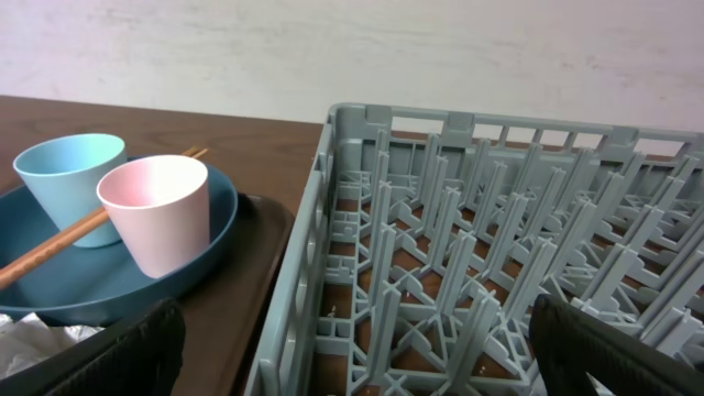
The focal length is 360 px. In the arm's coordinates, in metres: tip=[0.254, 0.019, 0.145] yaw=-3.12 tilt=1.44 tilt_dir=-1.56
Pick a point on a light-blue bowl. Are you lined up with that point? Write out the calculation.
Light-blue bowl: pixel (89, 287)
Going straight down, the gripper lands: below the picture
Error right in the picture ≈ -0.202 m
Error up in the picture ≈ 0.138 m
Picture right, in the arm's axes = (cos(yaw), sin(yaw)) = (cos(-3.12), sin(-3.12)) = (-1.000, -0.022)
Picture up, in the arm's axes = (-sin(yaw), cos(yaw)) = (0.022, -1.000)
Move = error right × picture right + error up × picture up = -0.202 × (-1.000, -0.022) + 0.138 × (0.022, -1.000) = (0.205, -0.134) m
New position = tip + move = (0.254, 0.019) + (0.205, -0.134) = (0.459, -0.115) m
Length of the move = √(0.205² + (-0.134)²) = 0.245 m
Lined up (within 0.02 m)? 0.245 ≥ 0.02, so no
